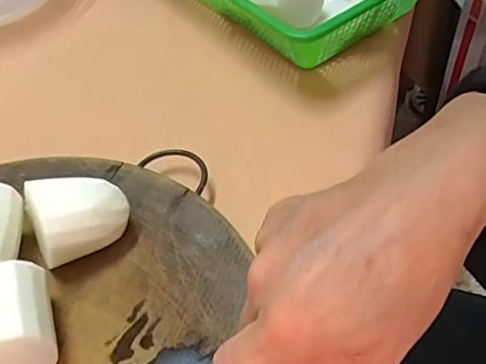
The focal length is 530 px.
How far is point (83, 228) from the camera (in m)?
0.321
